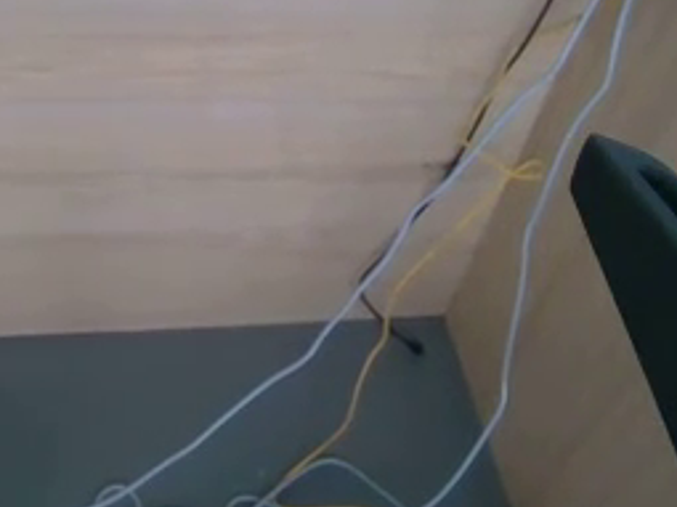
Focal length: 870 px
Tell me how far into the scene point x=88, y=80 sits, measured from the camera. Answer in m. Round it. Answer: 0.89 m.
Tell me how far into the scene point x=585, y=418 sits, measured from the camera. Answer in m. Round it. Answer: 1.06 m.
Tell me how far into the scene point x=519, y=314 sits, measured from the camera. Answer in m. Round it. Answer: 1.18 m.
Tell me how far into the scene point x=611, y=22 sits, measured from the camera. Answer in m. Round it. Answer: 0.95 m.
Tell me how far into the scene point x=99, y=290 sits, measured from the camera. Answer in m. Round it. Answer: 1.16 m.
